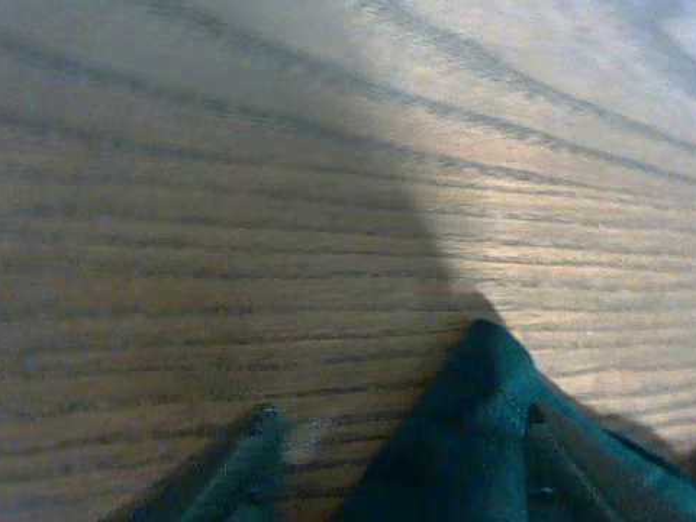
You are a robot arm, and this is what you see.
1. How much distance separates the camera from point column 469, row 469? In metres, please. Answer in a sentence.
The camera is separated from point column 469, row 469 by 0.097m.
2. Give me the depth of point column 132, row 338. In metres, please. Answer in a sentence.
Seen from the camera, point column 132, row 338 lies at a depth of 0.096m.
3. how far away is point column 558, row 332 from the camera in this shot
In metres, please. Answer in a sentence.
From the lens, point column 558, row 332 is about 0.127m away.
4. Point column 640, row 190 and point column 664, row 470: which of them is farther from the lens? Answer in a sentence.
Of point column 640, row 190 and point column 664, row 470, the camera is farther from point column 640, row 190.
